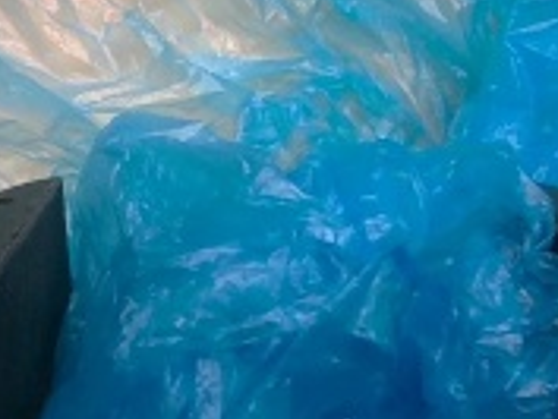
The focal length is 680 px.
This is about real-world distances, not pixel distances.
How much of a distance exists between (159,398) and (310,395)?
1.9cm

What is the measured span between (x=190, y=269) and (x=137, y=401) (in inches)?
0.72

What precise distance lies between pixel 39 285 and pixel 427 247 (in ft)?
0.167

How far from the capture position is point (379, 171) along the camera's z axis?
9.6 cm

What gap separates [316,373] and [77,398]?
3.2cm

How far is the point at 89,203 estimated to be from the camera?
0.340ft

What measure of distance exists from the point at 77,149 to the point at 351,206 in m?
0.070

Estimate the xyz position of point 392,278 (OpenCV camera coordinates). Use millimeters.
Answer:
(14, 9, 88)

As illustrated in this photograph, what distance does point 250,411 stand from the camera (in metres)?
0.082

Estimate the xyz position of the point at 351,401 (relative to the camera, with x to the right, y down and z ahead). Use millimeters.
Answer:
(9, 23, 84)

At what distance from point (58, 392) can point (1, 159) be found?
0.215 ft

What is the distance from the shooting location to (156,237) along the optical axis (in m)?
0.094

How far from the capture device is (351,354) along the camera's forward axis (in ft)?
0.276

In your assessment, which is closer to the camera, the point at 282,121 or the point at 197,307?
the point at 197,307

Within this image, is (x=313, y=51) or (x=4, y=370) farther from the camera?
(x=313, y=51)

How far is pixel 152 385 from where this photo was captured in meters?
0.085

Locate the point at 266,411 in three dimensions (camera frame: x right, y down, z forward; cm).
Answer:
(-0.2, 2.4, 8.2)

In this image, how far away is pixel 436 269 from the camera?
0.289 ft

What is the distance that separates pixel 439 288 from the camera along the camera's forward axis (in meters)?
0.087

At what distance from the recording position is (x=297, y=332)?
0.272 feet

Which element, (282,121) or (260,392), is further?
(282,121)
